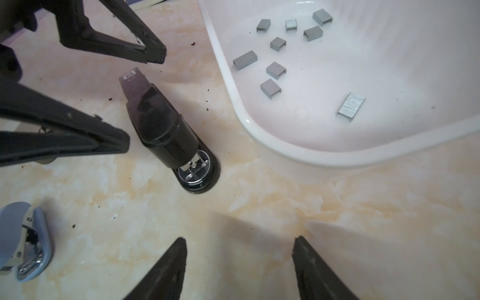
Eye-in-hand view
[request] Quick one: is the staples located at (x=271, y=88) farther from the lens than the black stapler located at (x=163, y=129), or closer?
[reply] farther
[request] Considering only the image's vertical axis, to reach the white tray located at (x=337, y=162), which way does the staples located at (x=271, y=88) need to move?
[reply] down
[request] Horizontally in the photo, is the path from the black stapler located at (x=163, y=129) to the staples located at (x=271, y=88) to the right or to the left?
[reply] right
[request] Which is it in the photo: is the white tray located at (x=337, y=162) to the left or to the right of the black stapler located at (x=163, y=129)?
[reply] right
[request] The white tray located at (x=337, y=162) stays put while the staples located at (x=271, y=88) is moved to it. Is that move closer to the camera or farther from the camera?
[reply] closer
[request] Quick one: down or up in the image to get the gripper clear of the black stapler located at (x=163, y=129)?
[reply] down
